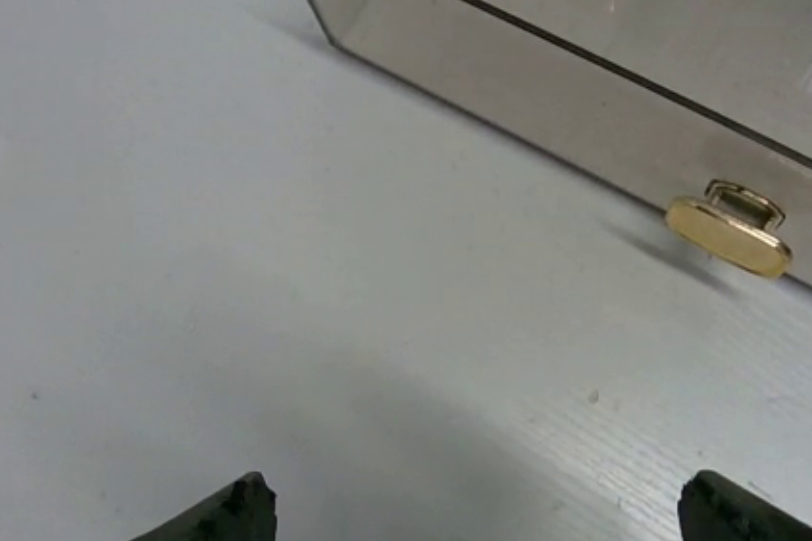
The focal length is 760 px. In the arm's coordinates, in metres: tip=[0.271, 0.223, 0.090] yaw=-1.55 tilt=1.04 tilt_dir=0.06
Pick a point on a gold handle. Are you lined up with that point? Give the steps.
Gold handle: at (730, 228)
Going straight down, the gripper lands at: (501, 503)
Error right in the image: about 0.070 m
Error up in the image: about 0.076 m
Image right, in the arm's axes = (cos(yaw), sin(yaw)) = (cos(-1.55), sin(-1.55)) = (0.021, -1.000)
Image up, in the arm's axes = (-sin(yaw), cos(yaw)) = (1.000, 0.021)
Move = error right * image right + error up * image up = 0.070 * (0.021, -1.000) + 0.076 * (1.000, 0.021) = (0.077, -0.068) m
Target = tip + move = (0.271, 0.223) + (0.077, -0.068) = (0.348, 0.155) m
Length of the move = sqrt(0.077^2 + (-0.068)^2) = 0.103 m
Lined up (within 0.02 m)? 0.103 >= 0.02, so no
